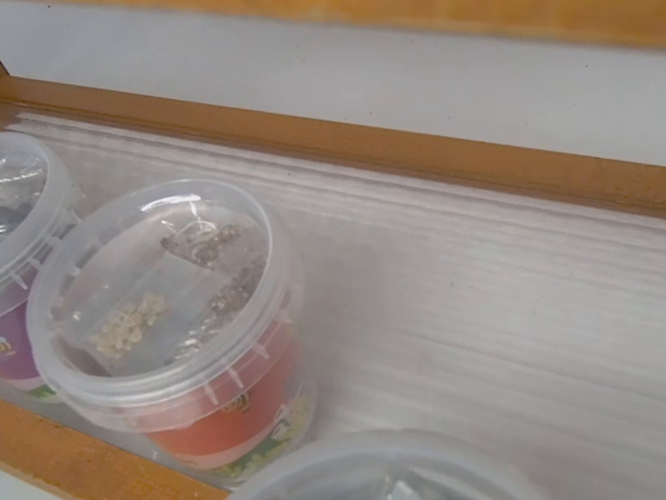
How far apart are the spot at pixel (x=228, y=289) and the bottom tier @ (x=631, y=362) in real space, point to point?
Around 13.9cm.
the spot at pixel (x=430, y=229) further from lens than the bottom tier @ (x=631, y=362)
yes
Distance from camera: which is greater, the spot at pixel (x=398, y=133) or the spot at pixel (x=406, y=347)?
The spot at pixel (x=398, y=133), it's more distant.
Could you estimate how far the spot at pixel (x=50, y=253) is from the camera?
Roughly 15.4cm.
